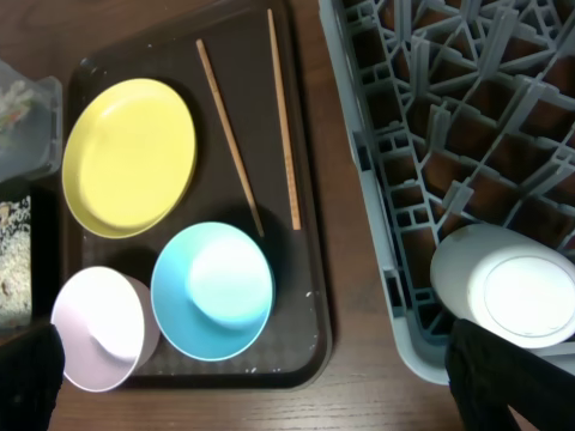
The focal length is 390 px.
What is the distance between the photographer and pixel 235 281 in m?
0.371

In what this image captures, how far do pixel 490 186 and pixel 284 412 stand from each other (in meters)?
0.256

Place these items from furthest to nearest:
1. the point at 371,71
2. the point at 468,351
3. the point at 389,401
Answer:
the point at 371,71
the point at 389,401
the point at 468,351

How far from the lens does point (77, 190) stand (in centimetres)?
44.2

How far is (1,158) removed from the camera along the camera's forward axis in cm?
42.1

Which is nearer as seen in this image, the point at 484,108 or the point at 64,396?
the point at 484,108

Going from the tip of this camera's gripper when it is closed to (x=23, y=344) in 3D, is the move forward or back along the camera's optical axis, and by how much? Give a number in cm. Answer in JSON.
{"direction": "back", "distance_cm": 1.7}

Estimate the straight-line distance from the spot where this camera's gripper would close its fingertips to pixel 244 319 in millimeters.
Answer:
278

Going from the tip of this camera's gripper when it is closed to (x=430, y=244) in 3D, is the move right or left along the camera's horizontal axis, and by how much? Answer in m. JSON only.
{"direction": "right", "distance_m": 0.124}

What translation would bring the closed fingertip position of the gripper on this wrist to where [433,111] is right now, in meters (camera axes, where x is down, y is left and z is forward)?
(-0.106, -0.109, 0.183)

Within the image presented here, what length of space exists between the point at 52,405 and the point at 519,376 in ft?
0.329

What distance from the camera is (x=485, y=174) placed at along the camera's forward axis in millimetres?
320

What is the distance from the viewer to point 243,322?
0.363m

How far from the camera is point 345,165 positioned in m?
0.364

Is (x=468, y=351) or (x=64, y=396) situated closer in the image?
(x=468, y=351)

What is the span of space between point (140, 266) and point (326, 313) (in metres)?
0.208

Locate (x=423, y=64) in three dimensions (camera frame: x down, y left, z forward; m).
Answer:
(-0.112, -0.099, 0.297)

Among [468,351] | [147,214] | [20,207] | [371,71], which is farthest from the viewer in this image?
[20,207]

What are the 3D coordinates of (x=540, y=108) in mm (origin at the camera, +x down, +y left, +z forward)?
(-84, -197, 323)

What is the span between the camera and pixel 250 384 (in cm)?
35.1

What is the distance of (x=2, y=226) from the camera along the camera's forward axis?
0.483m

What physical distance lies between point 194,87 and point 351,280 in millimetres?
266

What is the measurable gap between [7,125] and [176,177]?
213 mm

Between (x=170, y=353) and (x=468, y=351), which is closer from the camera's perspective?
(x=468, y=351)

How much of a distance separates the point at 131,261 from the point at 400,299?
0.293 m

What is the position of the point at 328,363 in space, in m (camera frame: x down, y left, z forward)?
(0.128, -0.035, 0.341)

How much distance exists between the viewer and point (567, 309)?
0.704ft
